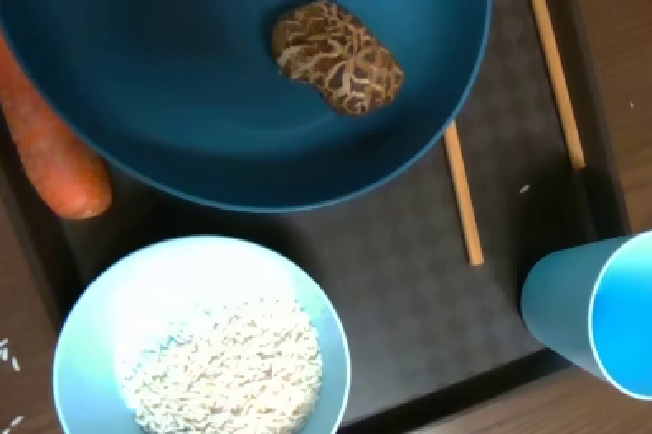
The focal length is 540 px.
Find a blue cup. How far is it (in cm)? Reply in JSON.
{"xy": [636, 312], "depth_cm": 28.7}
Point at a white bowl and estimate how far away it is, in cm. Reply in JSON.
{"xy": [203, 370], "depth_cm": 25.4}
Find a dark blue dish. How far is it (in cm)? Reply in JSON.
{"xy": [238, 98], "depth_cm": 26.1}
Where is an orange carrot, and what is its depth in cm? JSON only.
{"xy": [38, 139], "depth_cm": 21.8}
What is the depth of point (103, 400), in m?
0.233
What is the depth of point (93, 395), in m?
0.228
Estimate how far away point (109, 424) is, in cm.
23.3
